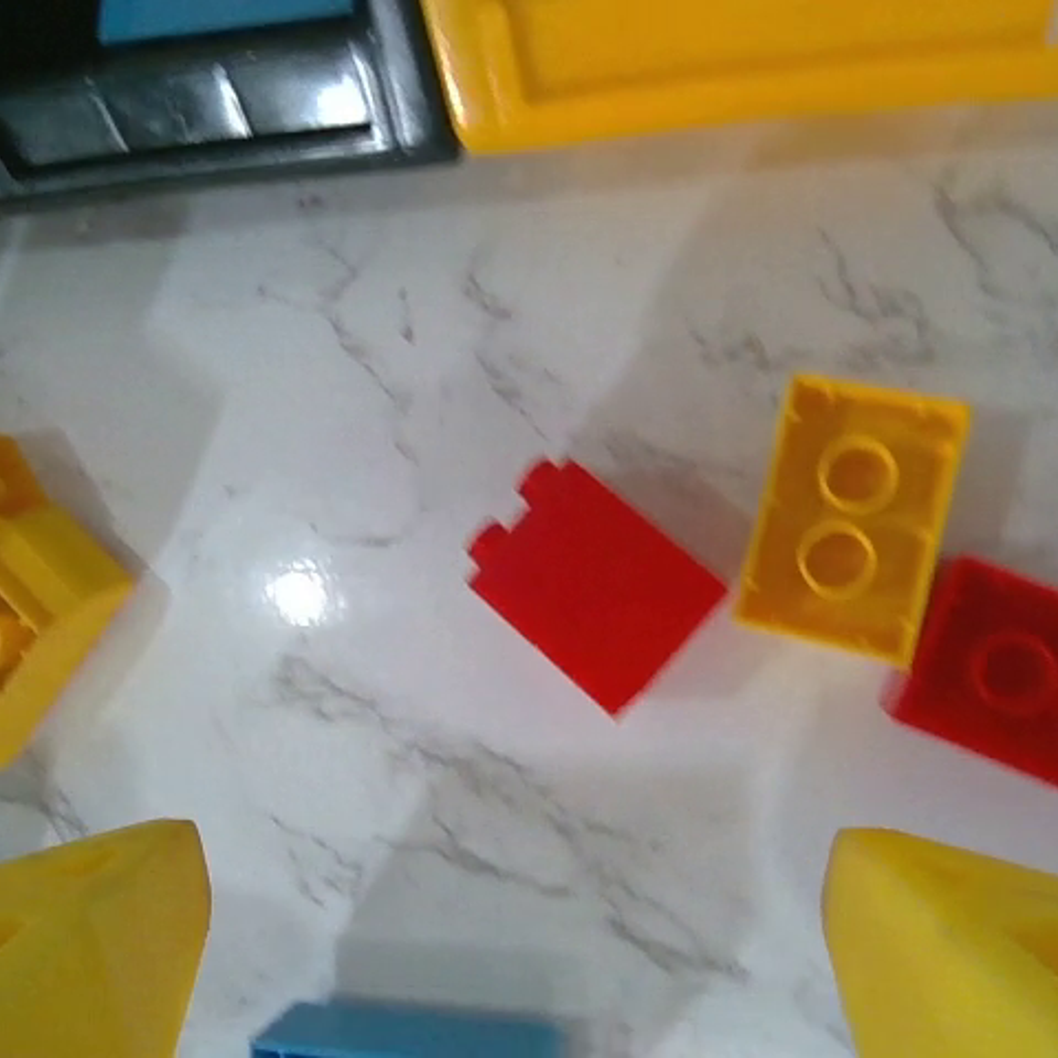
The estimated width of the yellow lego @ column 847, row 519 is thirty-one millimetres.
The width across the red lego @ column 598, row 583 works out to thirty-eight millimetres.
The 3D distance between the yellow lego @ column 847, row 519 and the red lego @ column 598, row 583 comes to forty-seven millimetres.
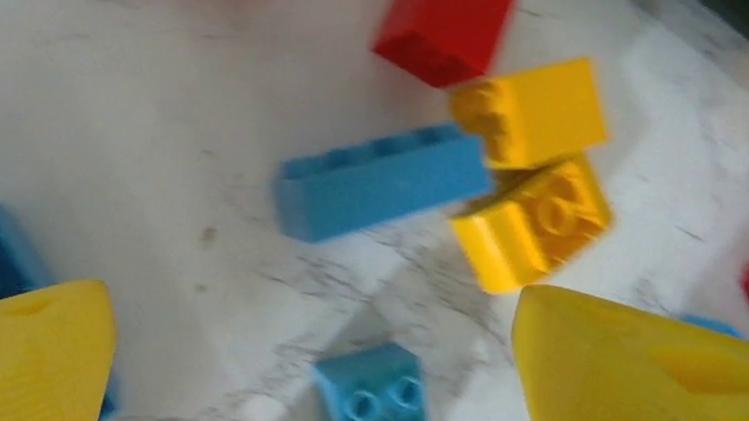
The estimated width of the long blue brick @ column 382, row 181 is twenty-four millimetres.
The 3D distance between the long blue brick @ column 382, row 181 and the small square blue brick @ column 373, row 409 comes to seventy millimetres.
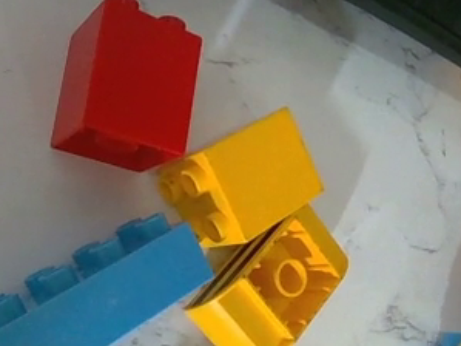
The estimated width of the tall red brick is forty-two millimetres.
